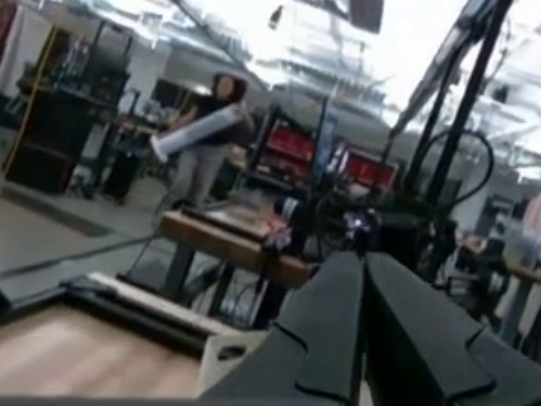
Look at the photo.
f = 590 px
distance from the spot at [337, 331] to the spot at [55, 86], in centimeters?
~601.9 centimeters.
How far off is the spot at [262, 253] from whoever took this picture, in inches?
~72.3 inches.
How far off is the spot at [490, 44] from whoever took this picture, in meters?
~1.798 meters.
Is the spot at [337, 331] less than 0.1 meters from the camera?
Yes.
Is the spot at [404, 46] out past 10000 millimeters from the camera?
No.
